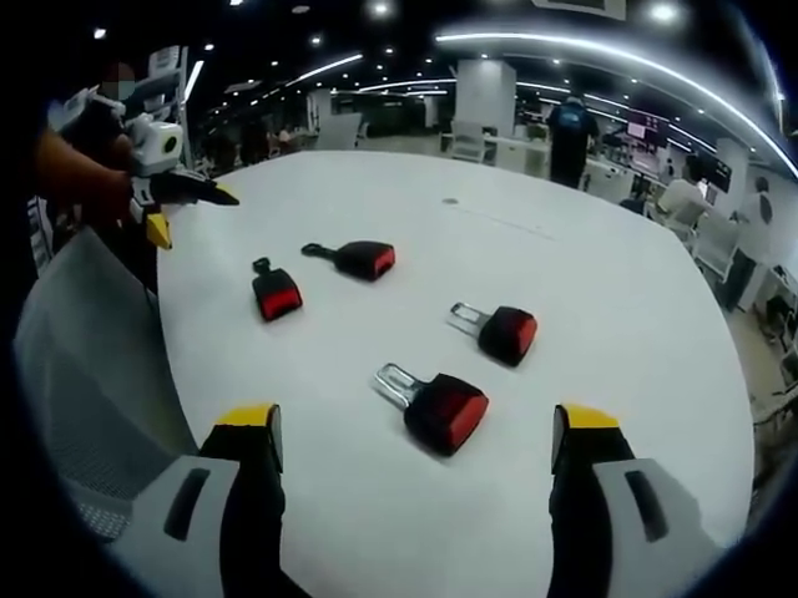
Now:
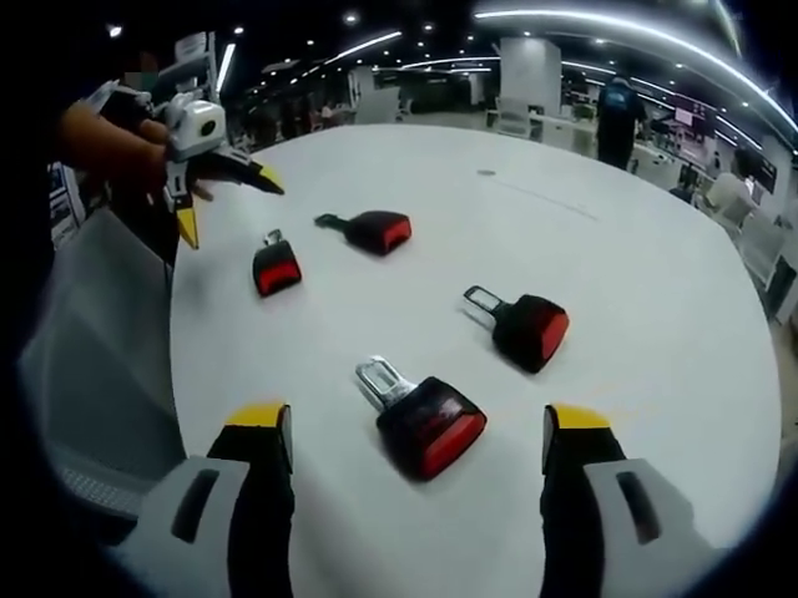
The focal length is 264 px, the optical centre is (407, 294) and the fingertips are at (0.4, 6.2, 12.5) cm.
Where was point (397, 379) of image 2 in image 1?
[411, 378]
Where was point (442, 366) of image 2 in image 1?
[441, 368]
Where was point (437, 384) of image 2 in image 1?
[447, 378]
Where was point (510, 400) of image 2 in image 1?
[499, 387]
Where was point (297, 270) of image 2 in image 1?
[298, 297]
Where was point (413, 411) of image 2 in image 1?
[433, 399]
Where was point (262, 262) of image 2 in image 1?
[263, 290]
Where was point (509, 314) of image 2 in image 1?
[489, 323]
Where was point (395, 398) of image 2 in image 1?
[414, 393]
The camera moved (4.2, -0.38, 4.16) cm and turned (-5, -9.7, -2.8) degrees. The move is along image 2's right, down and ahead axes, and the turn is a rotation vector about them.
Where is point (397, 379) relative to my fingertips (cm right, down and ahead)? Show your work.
In image 1: (411, 378)
Lens distortion: small
Without the rotation = (411, 378) rotated by (5, 9.7, 2.8) degrees = (452, 355)
Shift in x = 452 − 397 = 55 px
Pixels from centre = 452 − 407 = 45 px
Depth = (focal length × move right − pixels from centre × move ahead) ÷ shift = (264 × 4.2 − 45 × 4.16) ÷ 55 = (1108.8 − 187.2) ÷ 55 = 921.6 ÷ 55 = 16.8 cm
Right of the camera ≈ -0.7 cm
Down from the camera ≈ 5.6 cm
Offset = (right, down, depth) − fingertips = (-0.7, 5.6, 16.8) − (0.4, 6.2, 12.5) = (-1.1, -0.6, 4.3) cm
Between the fingers? no
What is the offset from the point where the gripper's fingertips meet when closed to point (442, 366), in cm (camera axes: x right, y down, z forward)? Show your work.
In image 1: (441, 368)
Lens distortion: small
Without the rotation = (441, 368) rotated by (5, 9.7, 2.8) degrees = (483, 348)
Shift in x = 483 − 442 = 41 px
Pixels from centre = 483 − 407 = 76 px
Depth = (focal length × move right − pixels from centre × move ahead) ÷ shift = (264 × 4.2 − 76 × 4.16) ÷ 41 = (1108.8 − 316.16) ÷ 41 = 792.64 ÷ 41 = 19.3 cm
Right of the camera ≈ 2.6 cm
Down from the camera ≈ 5.5 cm
Offset = (right, down, depth) − fingertips = (2.6, 5.5, 19.3) − (0.4, 6.2, 12.5) = (2.2, -0.7, 6.8) cm
Between the fingers? no
